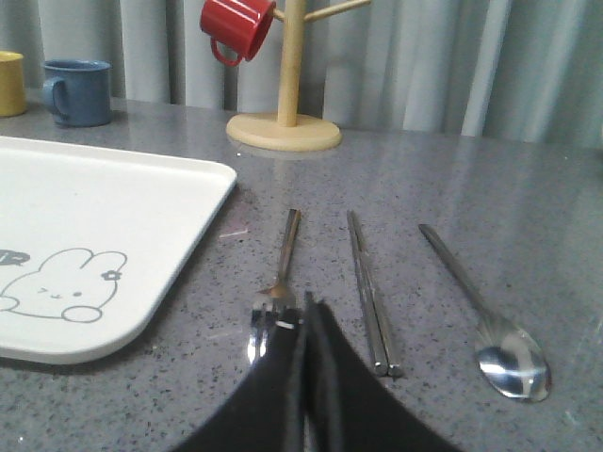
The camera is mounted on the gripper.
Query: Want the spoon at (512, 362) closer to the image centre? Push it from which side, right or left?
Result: right
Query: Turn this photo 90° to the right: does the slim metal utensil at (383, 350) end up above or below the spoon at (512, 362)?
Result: above
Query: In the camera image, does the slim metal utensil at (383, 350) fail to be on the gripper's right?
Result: no
